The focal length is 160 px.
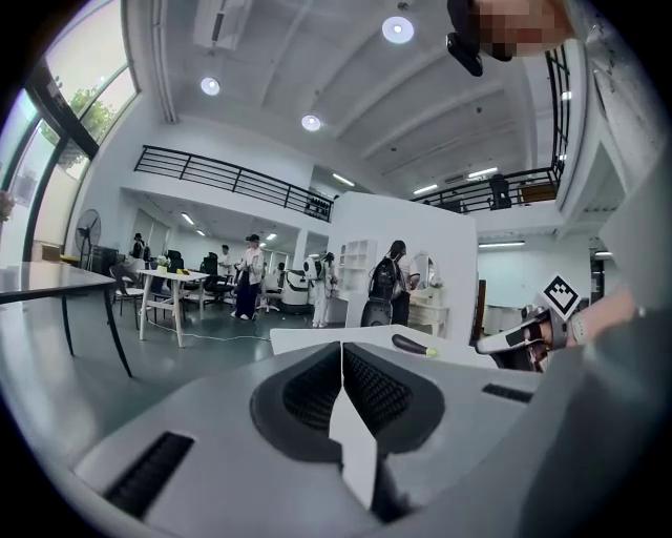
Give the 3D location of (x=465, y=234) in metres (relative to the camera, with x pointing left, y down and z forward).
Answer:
(-1.770, -0.433, 1.846)

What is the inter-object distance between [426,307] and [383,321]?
751 mm

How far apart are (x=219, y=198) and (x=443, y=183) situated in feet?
26.205

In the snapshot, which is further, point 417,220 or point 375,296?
point 417,220

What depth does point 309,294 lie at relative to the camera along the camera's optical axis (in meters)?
3.694

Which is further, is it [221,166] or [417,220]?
[221,166]

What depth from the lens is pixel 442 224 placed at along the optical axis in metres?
2.142

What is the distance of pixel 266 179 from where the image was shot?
3.889 m

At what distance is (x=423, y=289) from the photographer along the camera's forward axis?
2213 mm

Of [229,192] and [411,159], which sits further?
[411,159]

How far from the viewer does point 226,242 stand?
19.897ft

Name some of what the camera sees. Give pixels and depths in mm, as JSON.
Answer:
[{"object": "table", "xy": [314, 335], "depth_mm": 557}]

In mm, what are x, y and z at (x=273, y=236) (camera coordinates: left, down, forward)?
(2408, -1075, 5588)

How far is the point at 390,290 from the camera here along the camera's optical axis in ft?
4.823

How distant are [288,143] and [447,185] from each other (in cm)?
646.0

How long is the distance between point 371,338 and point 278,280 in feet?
11.407

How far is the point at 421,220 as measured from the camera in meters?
2.438

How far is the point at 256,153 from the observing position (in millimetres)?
3664
